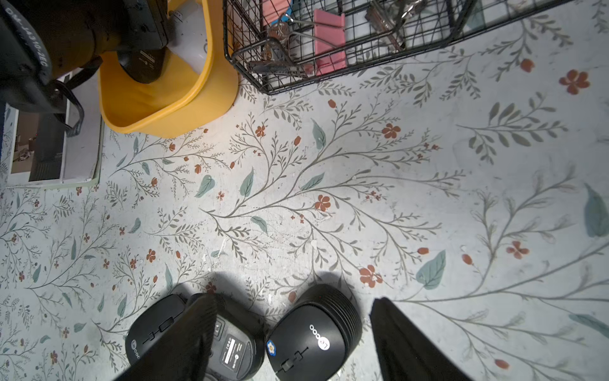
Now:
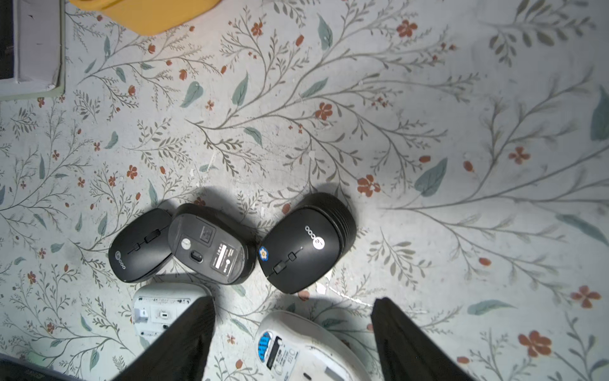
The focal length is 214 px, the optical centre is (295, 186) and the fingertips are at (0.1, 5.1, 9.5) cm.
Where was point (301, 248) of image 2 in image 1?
[306, 348]
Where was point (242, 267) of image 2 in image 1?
[250, 363]
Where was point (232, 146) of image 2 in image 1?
[240, 233]
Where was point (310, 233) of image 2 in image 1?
[315, 332]
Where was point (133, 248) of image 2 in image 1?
[148, 337]
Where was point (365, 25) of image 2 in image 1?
[354, 128]
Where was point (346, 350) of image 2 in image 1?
out of view
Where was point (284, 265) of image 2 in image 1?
[291, 363]
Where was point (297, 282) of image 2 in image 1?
[306, 379]
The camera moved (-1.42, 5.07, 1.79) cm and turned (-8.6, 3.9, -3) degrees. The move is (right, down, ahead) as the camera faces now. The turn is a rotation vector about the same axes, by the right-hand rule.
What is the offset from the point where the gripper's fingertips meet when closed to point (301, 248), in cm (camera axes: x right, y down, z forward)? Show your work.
In image 1: (306, 348)
Lens distortion: small, but non-square pixels can throw off triangulation
Depth ~ 18.3 cm
Right of the camera ~ 0.5 cm
Down from the camera ~ 4.9 cm
Offset = (right, down, depth) - fingertips = (0.5, 4.9, 18.3) - (0.1, 5.1, 9.5) = (0.4, -0.2, 8.8) cm
Would the fingertips close on that exact spot? no
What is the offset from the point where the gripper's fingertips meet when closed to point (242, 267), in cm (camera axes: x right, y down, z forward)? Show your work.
In image 1: (250, 363)
Lens distortion: small, but non-square pixels can throw off triangulation
Depth ~ 20.3 cm
Right of the camera ~ -5.0 cm
Down from the camera ~ 7.2 cm
Offset = (right, down, depth) - fingertips = (-5.0, 7.2, 20.3) - (0.1, 5.1, 9.5) = (-5.1, 2.1, 10.8) cm
Would the fingertips close on that exact spot? no
